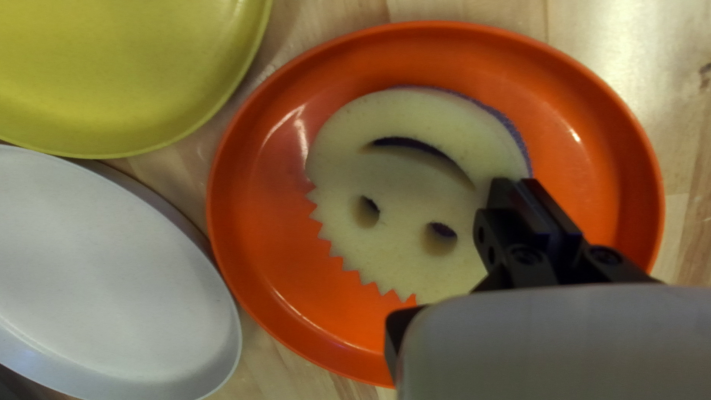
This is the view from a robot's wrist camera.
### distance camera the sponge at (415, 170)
6.3 inches

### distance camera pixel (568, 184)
8.6 inches

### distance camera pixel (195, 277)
11.4 inches

